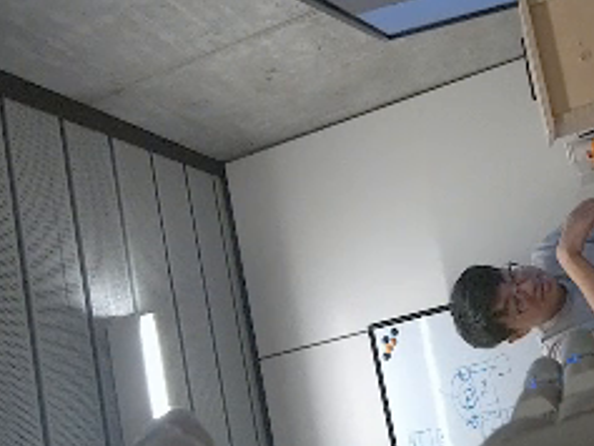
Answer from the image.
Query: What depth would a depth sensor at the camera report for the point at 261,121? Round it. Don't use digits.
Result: Two hundred forty-seven centimetres
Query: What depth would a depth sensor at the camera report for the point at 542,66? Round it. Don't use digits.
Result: Fifty-nine centimetres
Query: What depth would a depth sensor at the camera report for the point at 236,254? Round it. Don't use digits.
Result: Two hundred sixty-seven centimetres
